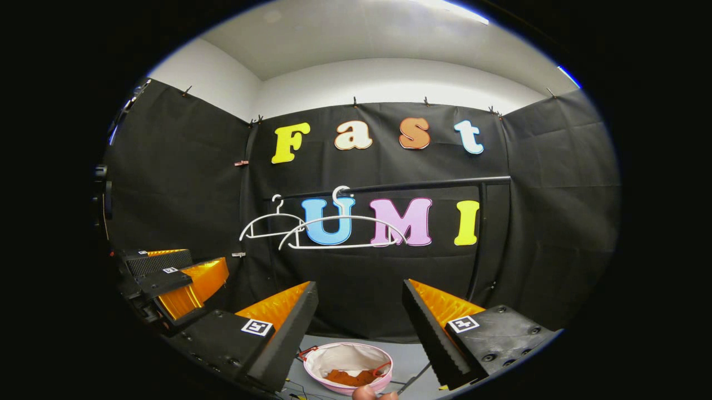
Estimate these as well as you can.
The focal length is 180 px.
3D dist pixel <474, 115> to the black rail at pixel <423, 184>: 121.6 centimetres.
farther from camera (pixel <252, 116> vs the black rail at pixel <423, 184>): Pixel <252, 116>.
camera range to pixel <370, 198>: 100.4 centimetres.
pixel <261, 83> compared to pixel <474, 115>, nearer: Pixel <474, 115>.
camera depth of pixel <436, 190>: 96.6 centimetres.
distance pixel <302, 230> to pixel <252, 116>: 118.7 centimetres.
